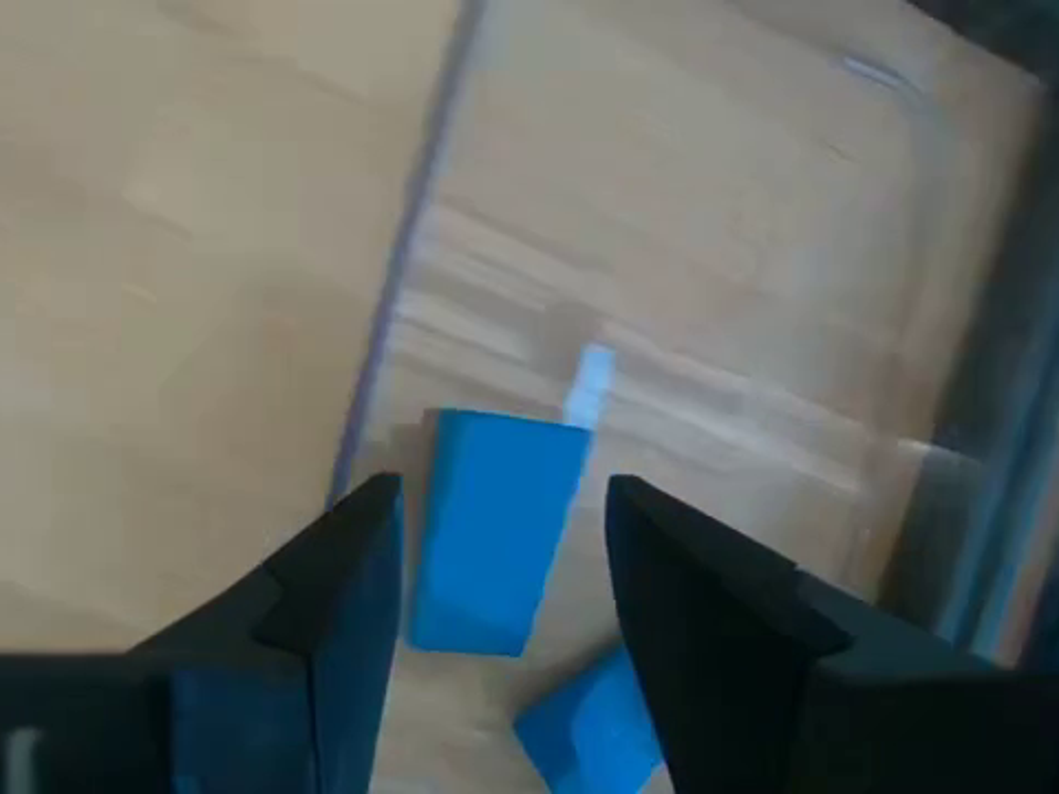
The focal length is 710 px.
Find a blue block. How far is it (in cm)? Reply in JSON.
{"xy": [506, 473], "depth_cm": 15.1}
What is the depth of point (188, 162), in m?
0.17
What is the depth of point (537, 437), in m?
0.15
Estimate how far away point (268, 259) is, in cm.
17.1
